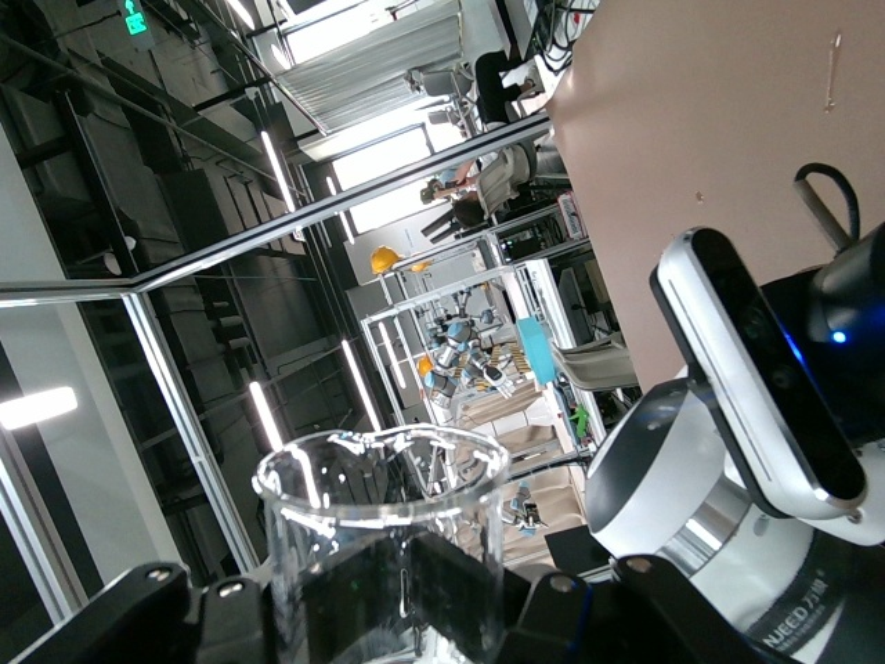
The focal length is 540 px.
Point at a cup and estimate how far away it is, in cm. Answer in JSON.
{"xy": [385, 529], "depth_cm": 9.5}
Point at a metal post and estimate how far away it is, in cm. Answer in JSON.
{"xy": [140, 307], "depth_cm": 135.8}
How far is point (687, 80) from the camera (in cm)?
62.0
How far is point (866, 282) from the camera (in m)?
0.164
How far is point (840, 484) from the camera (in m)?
0.158
